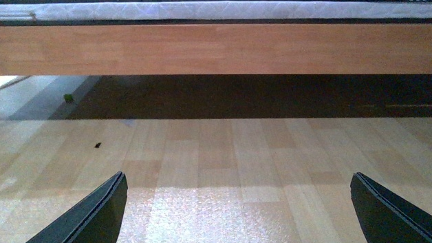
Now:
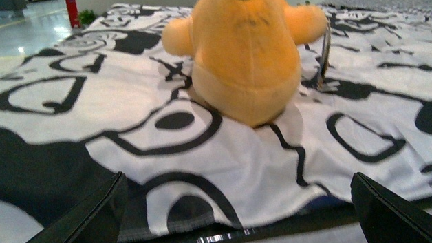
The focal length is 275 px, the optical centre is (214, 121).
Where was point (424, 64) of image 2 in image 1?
out of view
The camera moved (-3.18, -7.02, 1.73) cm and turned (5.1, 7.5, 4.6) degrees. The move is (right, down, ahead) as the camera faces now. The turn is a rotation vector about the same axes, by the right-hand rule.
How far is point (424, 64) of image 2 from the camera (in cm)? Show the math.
Same point in image 1: out of view, so can't triangulate
Depth: about 43.1 cm
